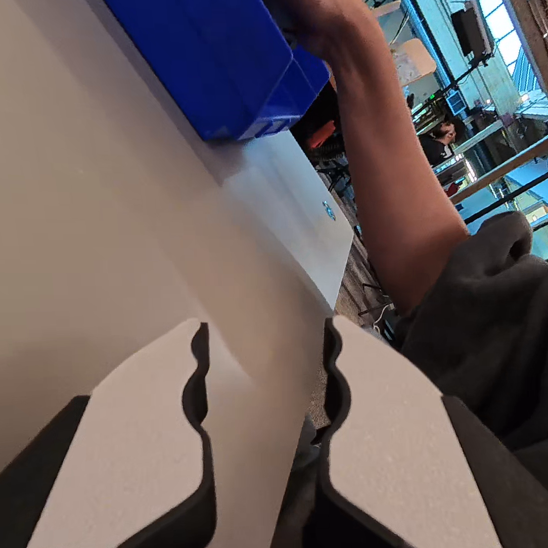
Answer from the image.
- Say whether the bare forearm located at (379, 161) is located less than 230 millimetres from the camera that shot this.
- no
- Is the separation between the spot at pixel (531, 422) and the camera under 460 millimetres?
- yes
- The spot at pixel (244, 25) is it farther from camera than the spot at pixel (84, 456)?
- yes
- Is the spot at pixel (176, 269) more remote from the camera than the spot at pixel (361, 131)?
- no
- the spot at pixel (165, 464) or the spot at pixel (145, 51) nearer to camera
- the spot at pixel (165, 464)
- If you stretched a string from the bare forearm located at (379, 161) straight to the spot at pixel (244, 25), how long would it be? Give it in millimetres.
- around 156 millimetres
